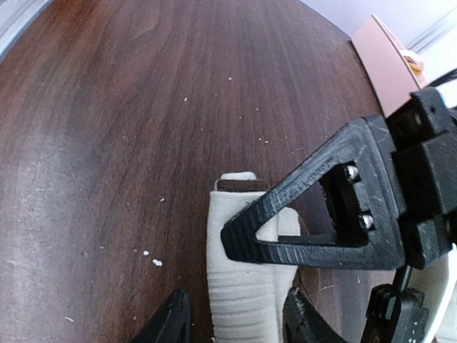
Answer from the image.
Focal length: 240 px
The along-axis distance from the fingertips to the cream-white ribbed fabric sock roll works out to 0.6 centimetres.
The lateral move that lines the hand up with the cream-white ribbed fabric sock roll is 0.6 centimetres to the right.
